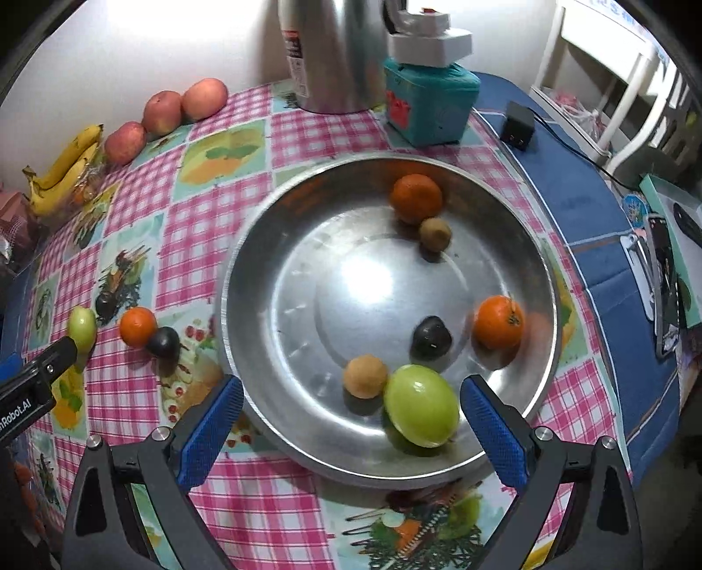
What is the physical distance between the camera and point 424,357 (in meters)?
0.174

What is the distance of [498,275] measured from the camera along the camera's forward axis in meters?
0.189

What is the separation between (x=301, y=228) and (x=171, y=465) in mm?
183

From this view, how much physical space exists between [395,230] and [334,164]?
73mm

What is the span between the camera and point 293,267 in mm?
199

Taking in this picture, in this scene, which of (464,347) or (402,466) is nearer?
(402,466)

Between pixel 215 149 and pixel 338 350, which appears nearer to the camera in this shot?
pixel 338 350

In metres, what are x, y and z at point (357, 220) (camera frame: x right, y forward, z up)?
(0.006, 0.212, 0.066)

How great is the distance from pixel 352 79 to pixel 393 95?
0.213 feet

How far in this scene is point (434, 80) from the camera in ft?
0.541

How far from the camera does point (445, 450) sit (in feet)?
0.451

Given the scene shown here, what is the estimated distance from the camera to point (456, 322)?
181 millimetres

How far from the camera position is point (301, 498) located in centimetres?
14.1

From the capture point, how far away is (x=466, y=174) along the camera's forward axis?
0.186 meters

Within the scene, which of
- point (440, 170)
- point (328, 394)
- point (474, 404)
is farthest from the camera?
point (440, 170)

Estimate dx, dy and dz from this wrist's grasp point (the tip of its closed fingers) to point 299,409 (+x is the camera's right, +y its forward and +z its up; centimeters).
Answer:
(-3.3, 2.9, -3.2)

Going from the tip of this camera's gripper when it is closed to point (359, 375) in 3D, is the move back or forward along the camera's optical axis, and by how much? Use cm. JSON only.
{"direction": "forward", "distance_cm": 2.4}

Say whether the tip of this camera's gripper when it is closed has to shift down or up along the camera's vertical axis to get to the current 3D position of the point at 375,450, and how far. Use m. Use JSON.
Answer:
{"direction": "down", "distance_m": 0.055}

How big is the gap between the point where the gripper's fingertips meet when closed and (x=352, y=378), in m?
0.026

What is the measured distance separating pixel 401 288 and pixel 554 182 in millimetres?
247

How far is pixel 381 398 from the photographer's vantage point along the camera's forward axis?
166 mm

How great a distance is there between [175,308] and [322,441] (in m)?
0.162

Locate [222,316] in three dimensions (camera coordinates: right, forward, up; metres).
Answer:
(-0.080, 0.157, -0.009)

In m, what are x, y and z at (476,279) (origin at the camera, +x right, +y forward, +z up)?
(0.097, 0.190, 0.017)

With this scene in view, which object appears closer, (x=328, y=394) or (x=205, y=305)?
(x=328, y=394)

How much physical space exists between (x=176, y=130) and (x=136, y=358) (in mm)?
360

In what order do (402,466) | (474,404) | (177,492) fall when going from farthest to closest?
(402,466) > (474,404) > (177,492)
